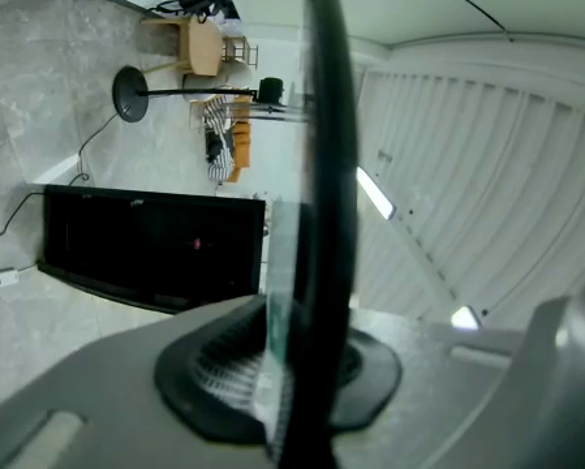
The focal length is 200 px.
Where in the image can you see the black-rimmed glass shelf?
(323, 130)

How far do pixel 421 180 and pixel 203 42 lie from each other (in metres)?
2.678

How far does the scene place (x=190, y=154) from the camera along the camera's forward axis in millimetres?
2168

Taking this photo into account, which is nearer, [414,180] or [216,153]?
[414,180]

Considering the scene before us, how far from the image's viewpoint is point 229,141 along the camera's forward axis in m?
2.778

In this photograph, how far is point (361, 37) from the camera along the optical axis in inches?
66.14

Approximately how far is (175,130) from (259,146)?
1.970 metres

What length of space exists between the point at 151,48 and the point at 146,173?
110.9 centimetres

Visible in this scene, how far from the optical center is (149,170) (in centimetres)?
136.2

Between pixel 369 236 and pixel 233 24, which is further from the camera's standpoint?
pixel 369 236

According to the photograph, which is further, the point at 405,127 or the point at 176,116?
the point at 405,127

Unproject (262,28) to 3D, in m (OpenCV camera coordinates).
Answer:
(-0.261, -2.427, 1.540)

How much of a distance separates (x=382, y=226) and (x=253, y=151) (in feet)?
8.660

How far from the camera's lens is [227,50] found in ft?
5.364

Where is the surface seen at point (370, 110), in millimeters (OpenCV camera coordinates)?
(1473, -2146, 3014)

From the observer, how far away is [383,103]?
263.9 cm

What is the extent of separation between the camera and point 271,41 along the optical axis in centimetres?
171.4

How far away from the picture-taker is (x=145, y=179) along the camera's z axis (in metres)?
1.326
